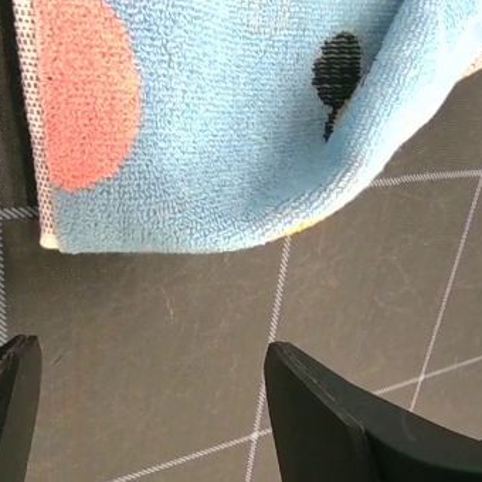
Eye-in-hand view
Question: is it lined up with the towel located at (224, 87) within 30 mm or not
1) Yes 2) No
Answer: 2

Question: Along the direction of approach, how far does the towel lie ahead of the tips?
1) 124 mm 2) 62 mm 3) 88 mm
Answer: 2

